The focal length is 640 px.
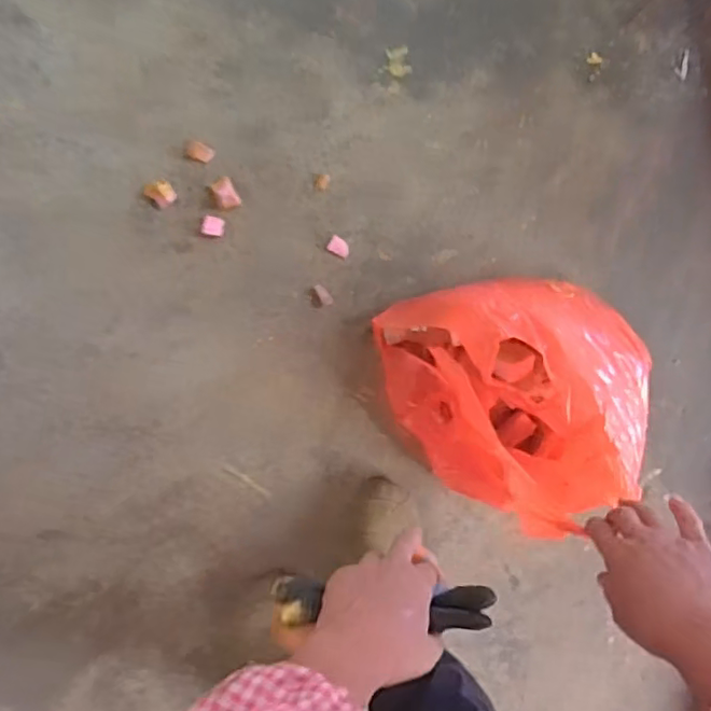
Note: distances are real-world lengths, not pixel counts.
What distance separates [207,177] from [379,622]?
0.577 meters

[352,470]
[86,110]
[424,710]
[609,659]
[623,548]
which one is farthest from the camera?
[609,659]

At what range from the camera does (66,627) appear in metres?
0.886

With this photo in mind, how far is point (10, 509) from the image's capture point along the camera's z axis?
833 millimetres

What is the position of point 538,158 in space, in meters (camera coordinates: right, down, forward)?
(0.236, -0.254, 0.823)

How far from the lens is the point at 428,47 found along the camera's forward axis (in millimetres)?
802

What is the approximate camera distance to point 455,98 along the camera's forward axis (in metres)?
0.815

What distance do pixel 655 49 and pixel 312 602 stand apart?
79.1cm

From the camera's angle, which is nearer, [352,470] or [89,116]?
[89,116]

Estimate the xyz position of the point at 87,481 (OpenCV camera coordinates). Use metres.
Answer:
(-0.354, 0.166, 0.842)

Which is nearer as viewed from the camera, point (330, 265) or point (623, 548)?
point (623, 548)

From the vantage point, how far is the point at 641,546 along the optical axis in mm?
494

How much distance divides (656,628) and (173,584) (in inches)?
26.10

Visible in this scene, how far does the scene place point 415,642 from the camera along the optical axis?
45.7cm

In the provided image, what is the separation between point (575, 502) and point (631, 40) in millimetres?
587

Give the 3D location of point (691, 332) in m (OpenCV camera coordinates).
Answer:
(0.471, -0.033, 0.895)

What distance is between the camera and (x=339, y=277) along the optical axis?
33.01 inches

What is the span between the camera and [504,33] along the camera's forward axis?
0.801 meters

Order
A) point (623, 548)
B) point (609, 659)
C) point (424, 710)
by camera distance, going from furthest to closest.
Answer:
point (609, 659), point (424, 710), point (623, 548)

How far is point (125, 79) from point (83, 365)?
35.6cm

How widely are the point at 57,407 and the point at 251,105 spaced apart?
0.454 meters

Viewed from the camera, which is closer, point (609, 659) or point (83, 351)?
point (83, 351)

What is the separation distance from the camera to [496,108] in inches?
32.19
